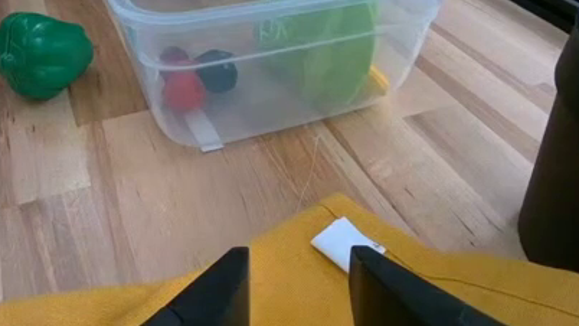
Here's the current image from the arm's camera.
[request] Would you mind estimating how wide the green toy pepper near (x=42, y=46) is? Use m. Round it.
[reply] About 0.05 metres
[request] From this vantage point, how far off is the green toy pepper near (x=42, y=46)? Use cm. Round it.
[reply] About 26 centimetres
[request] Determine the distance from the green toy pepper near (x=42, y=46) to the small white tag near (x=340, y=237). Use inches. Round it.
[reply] About 7 inches
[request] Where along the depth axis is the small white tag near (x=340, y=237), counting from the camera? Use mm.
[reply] About 194 millimetres
